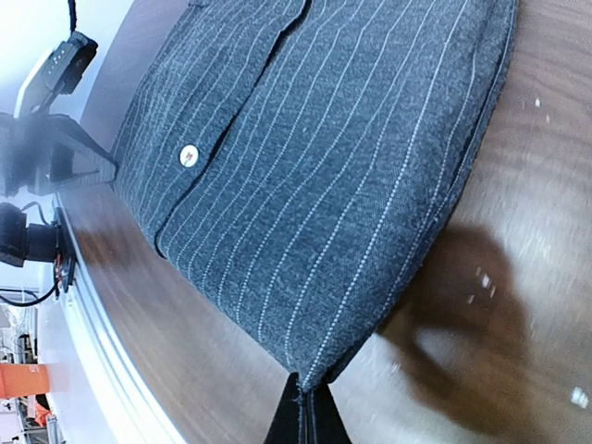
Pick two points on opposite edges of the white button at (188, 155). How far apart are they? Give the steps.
True size ≈ 1.3 cm
Edge pixels: (184, 165), (194, 145)
Size in pixels = √((194 − 184)² + (165 − 145)²) = 22 px
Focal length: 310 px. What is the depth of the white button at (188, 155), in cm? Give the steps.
Distance = focal length × true size / size in pixels = 310 × 1.3 / 22 = 18.3 cm
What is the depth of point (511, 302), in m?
0.092
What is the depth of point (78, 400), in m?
0.353
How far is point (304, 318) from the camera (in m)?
0.105
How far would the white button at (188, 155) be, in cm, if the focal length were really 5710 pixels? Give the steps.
Distance = focal length × true size / size in pixels = 5710 × 1.3 / 22 = 337.4 cm
